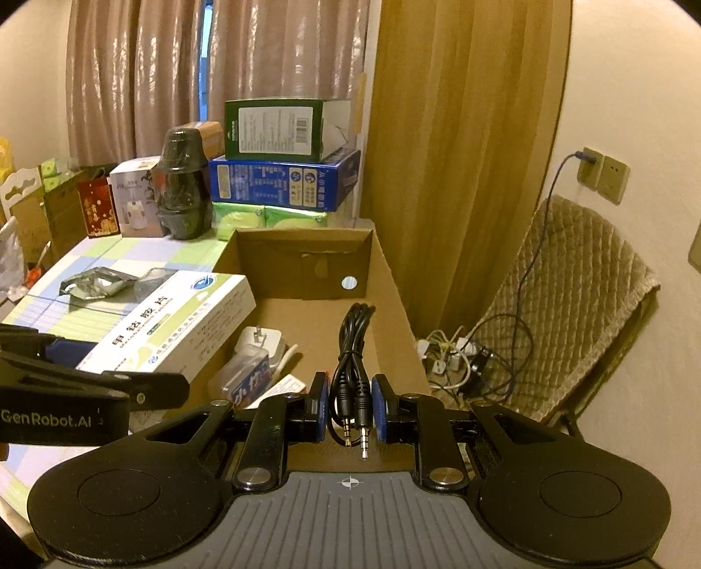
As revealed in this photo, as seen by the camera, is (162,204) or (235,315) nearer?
(235,315)

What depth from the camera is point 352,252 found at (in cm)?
50.0

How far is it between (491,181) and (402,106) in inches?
12.00

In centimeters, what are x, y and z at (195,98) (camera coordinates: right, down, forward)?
(-76.9, -102.2, 127.4)

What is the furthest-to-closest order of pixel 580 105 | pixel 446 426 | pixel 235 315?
pixel 580 105 > pixel 235 315 > pixel 446 426

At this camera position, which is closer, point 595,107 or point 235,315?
point 235,315

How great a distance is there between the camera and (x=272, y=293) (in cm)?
53.6

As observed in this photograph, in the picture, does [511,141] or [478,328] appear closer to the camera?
[511,141]

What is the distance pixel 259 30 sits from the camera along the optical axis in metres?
1.104

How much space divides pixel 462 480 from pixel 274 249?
0.466m

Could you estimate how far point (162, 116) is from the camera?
1.326 metres

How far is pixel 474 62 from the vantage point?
582mm

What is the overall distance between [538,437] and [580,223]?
69.1 cm

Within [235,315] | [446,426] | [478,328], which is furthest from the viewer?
[478,328]

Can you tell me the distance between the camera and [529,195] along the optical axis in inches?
30.77

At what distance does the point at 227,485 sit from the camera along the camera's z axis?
5.4 cm

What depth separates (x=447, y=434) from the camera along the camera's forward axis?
0.235 ft

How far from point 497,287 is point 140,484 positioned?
1051 mm

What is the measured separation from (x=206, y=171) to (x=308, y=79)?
0.974 meters

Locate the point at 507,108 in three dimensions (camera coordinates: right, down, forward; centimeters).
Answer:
(39.5, -48.6, 64.5)

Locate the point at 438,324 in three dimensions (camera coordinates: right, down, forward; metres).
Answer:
(0.294, 0.072, 1.050)

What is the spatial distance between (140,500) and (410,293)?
3.170 ft

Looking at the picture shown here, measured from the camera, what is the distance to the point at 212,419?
0.254ft
